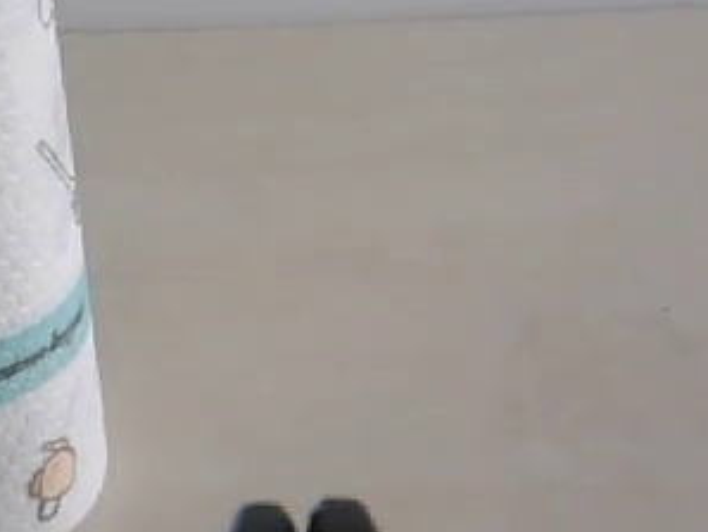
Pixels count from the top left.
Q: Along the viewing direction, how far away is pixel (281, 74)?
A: 631 millimetres
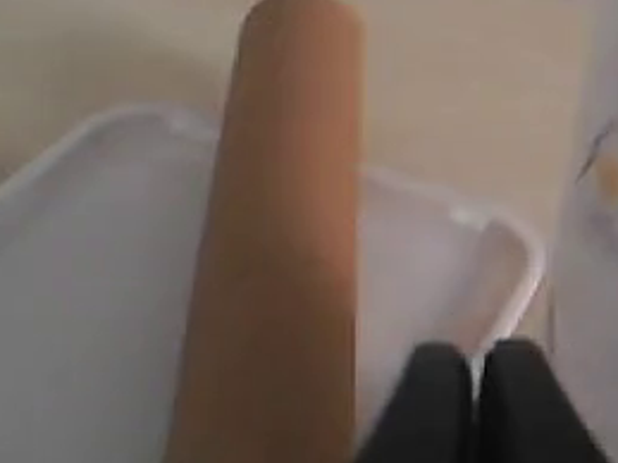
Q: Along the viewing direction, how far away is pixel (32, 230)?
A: 453 millimetres
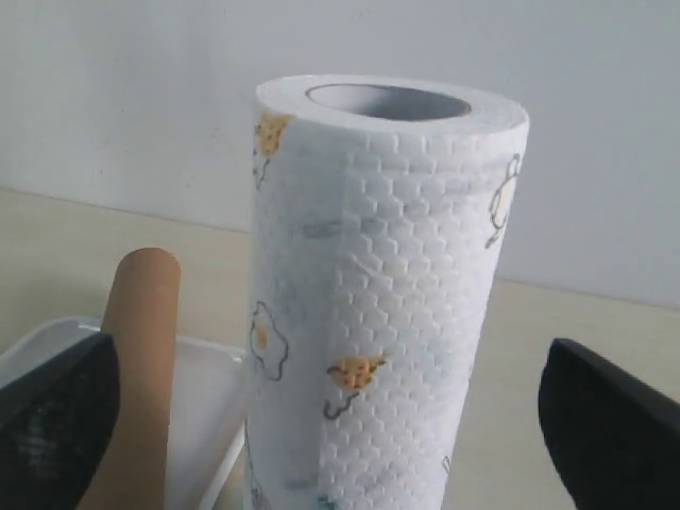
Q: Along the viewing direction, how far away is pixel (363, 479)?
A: 166 millimetres
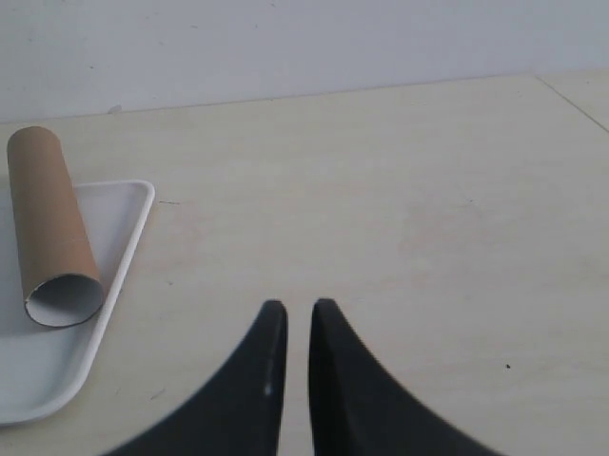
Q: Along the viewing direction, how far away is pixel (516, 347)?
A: 306 millimetres
